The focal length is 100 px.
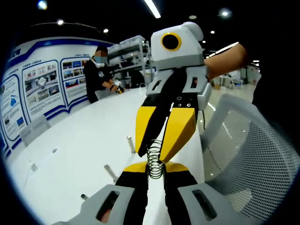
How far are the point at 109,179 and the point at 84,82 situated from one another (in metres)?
2.636

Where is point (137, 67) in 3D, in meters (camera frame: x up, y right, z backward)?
(1.118, -0.351, -2.114)

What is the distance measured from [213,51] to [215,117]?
6.405m

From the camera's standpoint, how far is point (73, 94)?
1.713 metres

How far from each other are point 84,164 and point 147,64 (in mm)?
2789

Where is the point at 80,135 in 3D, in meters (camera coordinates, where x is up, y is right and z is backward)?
(-0.106, -0.372, -0.406)

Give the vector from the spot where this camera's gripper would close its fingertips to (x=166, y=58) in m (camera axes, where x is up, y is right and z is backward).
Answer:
(0.141, 0.016, -0.011)

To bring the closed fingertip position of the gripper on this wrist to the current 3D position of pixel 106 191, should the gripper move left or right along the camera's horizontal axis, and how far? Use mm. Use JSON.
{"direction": "left", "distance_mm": 35}

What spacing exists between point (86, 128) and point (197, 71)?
59.1 cm

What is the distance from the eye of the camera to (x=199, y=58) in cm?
10.9

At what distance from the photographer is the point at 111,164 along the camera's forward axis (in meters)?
0.244

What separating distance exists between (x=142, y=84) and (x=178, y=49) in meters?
2.085

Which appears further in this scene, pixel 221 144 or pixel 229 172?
pixel 221 144

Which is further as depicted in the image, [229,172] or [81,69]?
[81,69]

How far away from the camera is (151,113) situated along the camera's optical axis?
0.313ft

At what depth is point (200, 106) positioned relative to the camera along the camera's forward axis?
0.311 feet

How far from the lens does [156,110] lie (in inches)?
3.85

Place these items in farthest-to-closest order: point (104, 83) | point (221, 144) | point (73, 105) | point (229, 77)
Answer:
point (229, 77) > point (73, 105) > point (104, 83) > point (221, 144)

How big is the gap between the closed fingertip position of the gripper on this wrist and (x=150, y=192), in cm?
11.3

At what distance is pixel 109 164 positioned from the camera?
0.244 metres

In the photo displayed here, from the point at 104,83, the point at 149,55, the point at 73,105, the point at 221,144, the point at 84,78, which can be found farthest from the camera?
the point at 149,55

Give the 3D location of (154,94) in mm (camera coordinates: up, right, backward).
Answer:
(25, 2, -117)

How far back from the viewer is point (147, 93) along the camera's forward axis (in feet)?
0.408

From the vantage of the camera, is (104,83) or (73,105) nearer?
(104,83)

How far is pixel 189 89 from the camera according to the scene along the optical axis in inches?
3.85

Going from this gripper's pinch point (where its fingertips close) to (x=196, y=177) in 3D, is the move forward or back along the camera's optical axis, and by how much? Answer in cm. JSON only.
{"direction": "forward", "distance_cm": 6.2}

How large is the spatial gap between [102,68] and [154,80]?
161.3 centimetres
